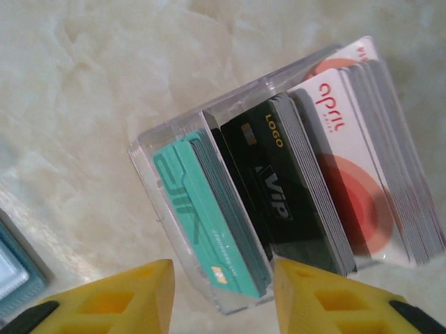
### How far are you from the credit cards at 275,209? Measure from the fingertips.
58 mm

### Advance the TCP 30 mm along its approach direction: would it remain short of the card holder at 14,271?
yes

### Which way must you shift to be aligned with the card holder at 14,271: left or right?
left

